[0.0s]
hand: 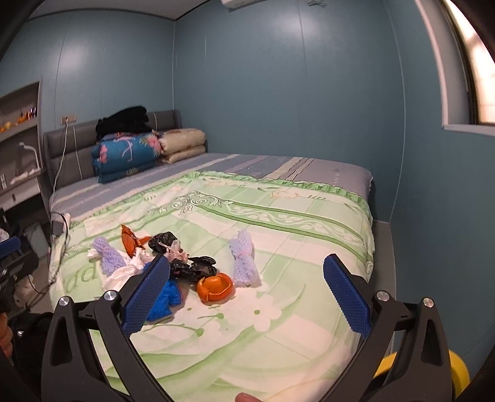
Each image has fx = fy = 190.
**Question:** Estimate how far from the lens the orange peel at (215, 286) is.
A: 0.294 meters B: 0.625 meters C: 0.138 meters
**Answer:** A: 0.294 meters

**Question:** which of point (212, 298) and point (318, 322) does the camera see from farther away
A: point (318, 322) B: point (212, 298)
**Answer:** B: point (212, 298)

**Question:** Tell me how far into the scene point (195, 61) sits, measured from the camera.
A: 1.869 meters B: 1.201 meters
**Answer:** A: 1.869 meters

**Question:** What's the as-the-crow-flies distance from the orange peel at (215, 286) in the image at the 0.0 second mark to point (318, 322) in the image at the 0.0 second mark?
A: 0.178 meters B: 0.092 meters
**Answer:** A: 0.178 meters

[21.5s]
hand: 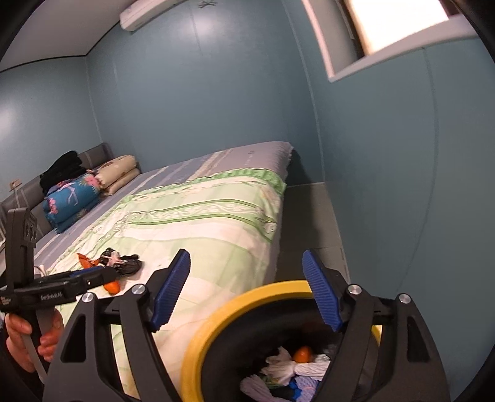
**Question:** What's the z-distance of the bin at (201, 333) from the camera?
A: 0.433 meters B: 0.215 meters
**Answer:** B: 0.215 meters

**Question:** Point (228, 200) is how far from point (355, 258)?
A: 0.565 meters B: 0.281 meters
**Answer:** A: 0.565 meters

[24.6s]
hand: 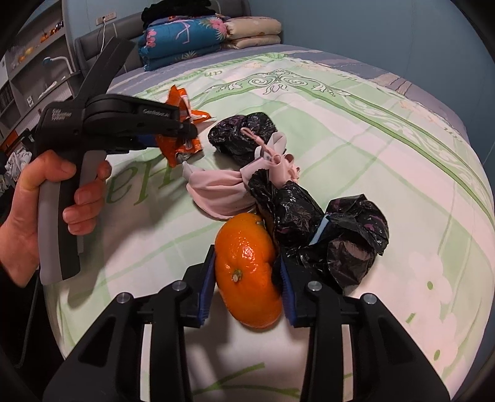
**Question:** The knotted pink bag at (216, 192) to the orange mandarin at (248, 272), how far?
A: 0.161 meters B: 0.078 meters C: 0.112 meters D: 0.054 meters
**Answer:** B: 0.078 meters

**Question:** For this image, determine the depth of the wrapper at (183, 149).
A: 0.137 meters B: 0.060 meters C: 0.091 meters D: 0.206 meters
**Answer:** D: 0.206 meters

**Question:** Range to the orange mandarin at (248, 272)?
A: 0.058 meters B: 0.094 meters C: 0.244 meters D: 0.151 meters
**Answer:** B: 0.094 meters

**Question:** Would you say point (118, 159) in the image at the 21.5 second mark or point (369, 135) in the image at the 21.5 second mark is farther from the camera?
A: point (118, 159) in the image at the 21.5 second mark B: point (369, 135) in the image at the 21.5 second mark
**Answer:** A: point (118, 159) in the image at the 21.5 second mark

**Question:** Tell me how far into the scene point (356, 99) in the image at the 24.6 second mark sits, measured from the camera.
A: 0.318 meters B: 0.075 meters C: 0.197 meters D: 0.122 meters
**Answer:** A: 0.318 meters

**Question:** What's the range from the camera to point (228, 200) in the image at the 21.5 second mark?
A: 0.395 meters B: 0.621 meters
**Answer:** B: 0.621 meters

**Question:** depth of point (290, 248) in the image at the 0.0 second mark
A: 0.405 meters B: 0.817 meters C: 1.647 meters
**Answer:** A: 0.405 meters

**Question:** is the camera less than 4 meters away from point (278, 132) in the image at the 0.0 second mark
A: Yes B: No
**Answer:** A: Yes

